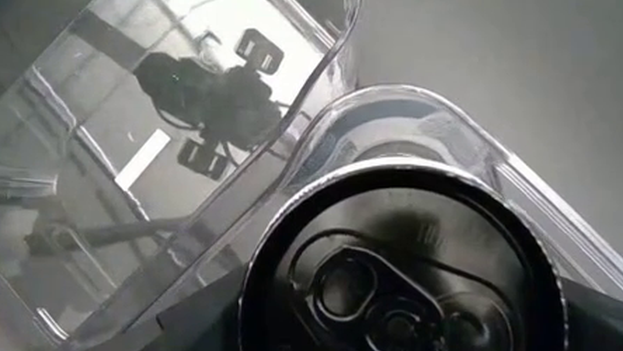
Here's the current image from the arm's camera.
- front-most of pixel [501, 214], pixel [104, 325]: pixel [501, 214]
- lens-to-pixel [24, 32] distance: 29.0 cm
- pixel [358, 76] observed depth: 24.9 cm
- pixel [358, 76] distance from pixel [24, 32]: 20.4 cm
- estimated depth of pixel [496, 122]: 23.3 cm
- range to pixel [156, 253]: 26.5 cm
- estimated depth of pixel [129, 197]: 27.0 cm
